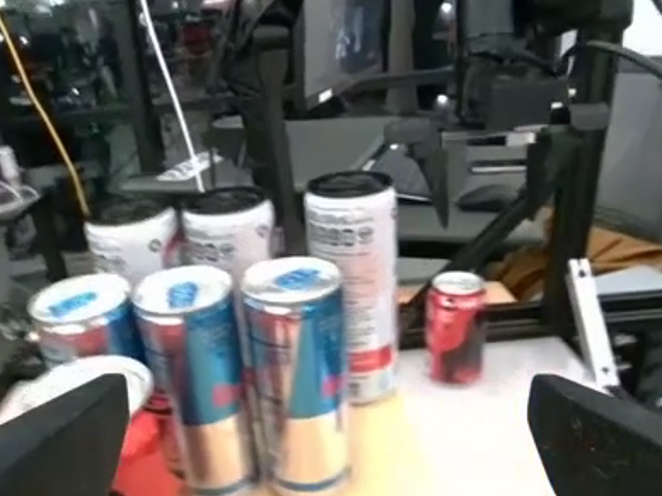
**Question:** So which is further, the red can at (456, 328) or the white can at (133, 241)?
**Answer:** the red can

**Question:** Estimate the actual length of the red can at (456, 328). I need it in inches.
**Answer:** 5.0 inches

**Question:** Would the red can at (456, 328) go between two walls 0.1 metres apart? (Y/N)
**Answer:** Y

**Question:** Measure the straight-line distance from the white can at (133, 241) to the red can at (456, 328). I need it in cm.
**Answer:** 39.8 centimetres

